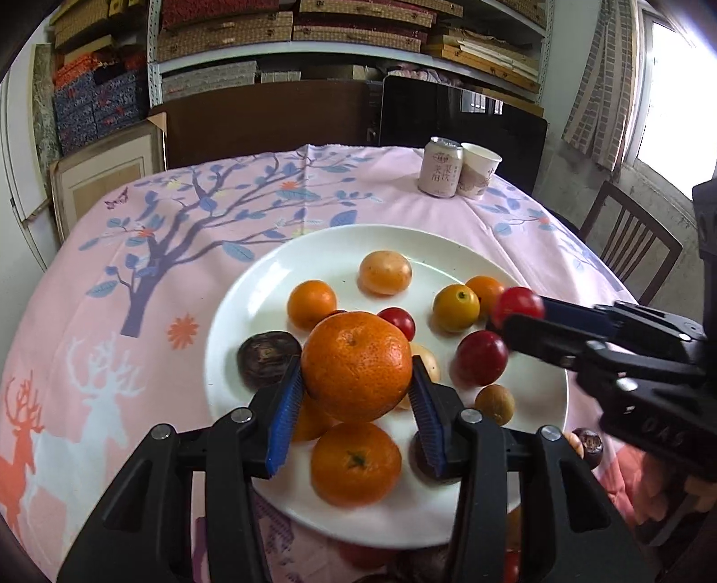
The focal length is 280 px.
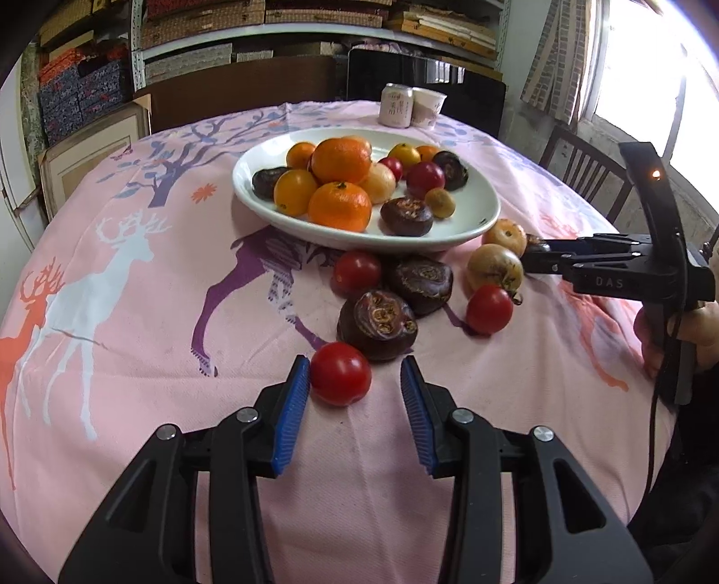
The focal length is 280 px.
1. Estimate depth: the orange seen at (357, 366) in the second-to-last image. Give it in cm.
9.9
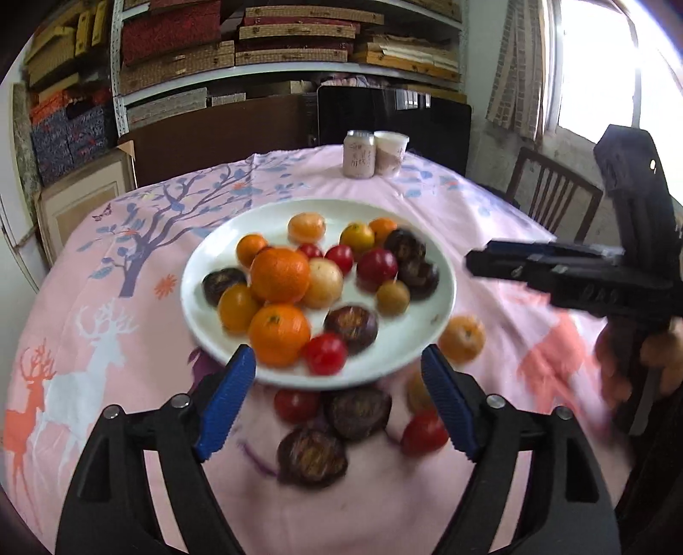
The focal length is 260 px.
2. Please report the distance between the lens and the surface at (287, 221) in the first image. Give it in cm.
32.5
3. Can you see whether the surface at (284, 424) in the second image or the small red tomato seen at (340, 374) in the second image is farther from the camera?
small red tomato seen at (340, 374) in the second image
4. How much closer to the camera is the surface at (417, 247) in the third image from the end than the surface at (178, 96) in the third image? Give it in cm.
51.8
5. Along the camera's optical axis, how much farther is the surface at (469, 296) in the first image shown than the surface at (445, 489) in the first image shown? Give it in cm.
7.0
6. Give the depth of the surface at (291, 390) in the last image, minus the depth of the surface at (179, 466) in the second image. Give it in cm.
10.1
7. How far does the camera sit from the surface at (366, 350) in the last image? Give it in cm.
19.6
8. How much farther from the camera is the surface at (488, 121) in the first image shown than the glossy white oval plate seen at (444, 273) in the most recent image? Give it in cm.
77.5
